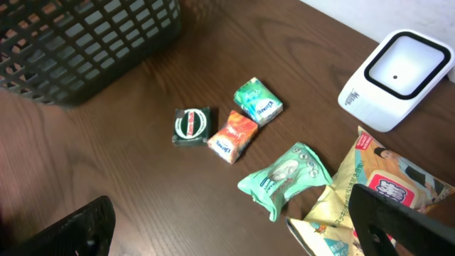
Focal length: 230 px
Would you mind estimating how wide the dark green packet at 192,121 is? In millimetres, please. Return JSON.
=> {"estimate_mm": 62}
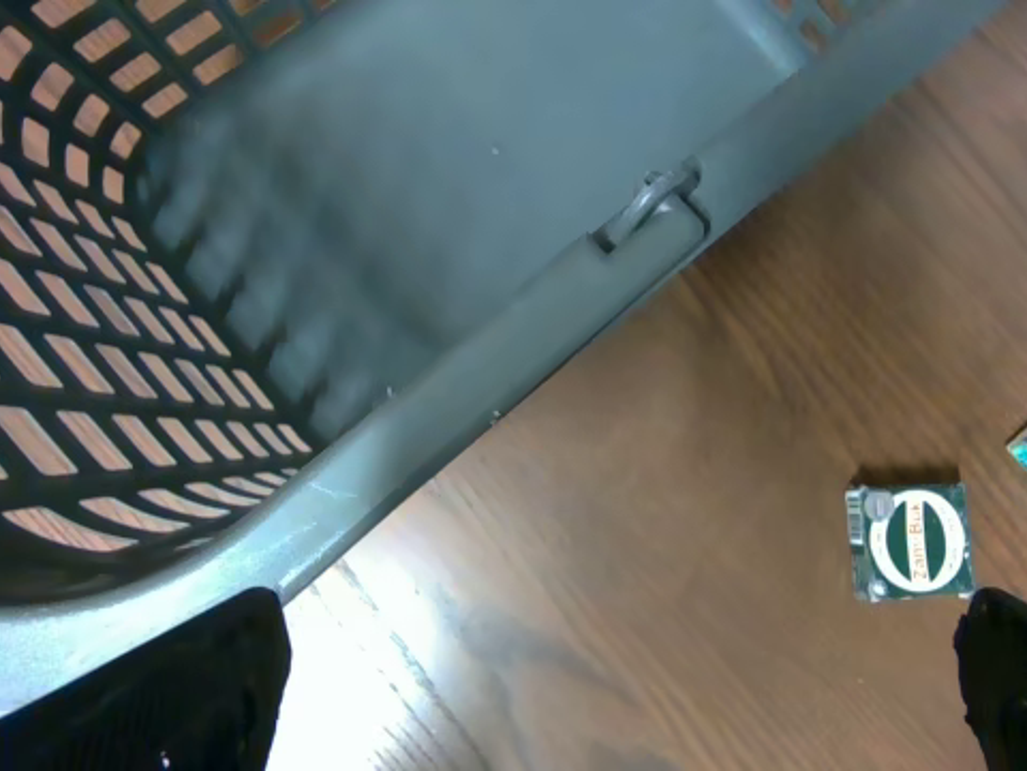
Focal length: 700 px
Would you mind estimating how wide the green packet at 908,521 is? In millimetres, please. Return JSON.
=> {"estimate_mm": 67}
